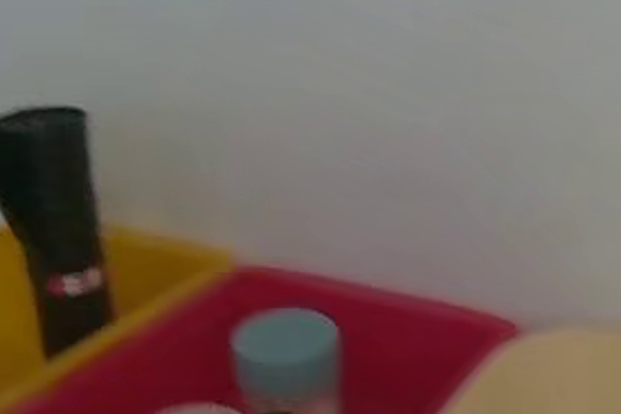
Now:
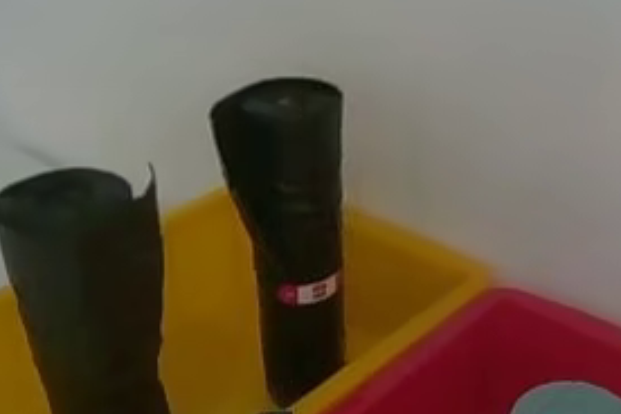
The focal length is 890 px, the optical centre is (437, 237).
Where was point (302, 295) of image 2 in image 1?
[69, 286]
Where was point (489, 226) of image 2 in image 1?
[230, 219]
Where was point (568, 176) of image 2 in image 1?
[282, 164]
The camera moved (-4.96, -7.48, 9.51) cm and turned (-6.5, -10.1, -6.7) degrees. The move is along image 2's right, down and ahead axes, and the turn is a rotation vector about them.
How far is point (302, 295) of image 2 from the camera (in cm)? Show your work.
Same point in image 1: (69, 286)
Lens distortion: small
Without the rotation = (69, 286) rotated by (6.5, 10.1, 6.7) degrees = (244, 153)
Disparity in y = 153 - 295 = -142 px
Pixels from centre = 153 - 237 = -84 px
Depth = (focal length · move down - pixels from centre · move ahead) / disparity = (890 · (-7.48) - (-84) · 9.51) / (-142) = (-6657.2 - (-798.84)) / (-142) = -5858.36 / (-142) = 41.3 cm
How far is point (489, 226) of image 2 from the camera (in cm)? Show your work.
Same point in image 1: (230, 219)
Lens distortion: small
Without the rotation = (230, 219) rotated by (6.5, 10.1, 6.7) degrees = (398, 104)
Disparity in y = 104 - 226 = -122 px
Pixels from centre = 104 - 237 = -133 px
Depth = (focal length · move down - pixels from centre · move ahead) / disparity = (890 · (-7.48) - (-133) · 9.51) / (-122) = (-6657.2 - (-1264.83)) / (-122) = -5392.37 / (-122) = 44.2 cm
